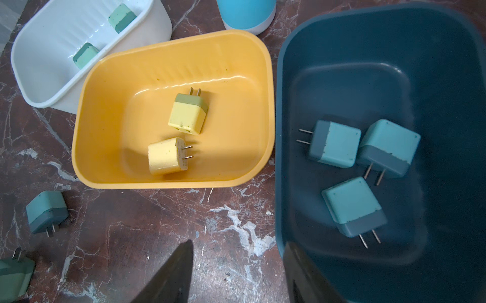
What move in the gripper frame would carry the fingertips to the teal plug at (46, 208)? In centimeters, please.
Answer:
left 28.5 cm; down 9.5 cm; forward 12.6 cm
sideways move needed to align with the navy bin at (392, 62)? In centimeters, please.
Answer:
right 18.3 cm
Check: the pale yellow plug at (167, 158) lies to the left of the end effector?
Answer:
yep
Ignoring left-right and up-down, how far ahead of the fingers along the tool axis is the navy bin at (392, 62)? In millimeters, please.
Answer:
164 mm
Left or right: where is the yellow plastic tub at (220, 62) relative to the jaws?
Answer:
left
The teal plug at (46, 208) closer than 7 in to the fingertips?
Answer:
nope
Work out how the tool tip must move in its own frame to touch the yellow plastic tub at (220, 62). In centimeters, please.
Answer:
left 2.5 cm; up 8.7 cm; forward 19.2 cm
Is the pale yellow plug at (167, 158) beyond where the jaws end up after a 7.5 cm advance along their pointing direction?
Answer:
yep
